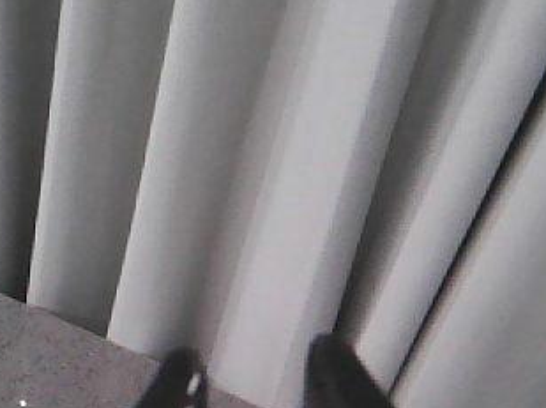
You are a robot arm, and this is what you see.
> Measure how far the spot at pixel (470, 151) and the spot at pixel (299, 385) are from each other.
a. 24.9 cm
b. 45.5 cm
a
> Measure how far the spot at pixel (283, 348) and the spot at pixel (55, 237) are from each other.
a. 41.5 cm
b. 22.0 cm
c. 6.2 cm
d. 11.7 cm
b
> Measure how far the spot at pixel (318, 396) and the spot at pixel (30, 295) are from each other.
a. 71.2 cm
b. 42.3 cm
a
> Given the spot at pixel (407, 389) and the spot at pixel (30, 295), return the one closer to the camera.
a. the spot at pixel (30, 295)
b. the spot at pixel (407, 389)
b
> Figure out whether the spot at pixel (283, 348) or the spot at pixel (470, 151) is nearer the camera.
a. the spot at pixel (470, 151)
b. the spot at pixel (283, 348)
a
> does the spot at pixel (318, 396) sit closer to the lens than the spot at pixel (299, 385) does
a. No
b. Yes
b
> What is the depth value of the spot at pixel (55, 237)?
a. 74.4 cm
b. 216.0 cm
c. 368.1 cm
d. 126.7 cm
a
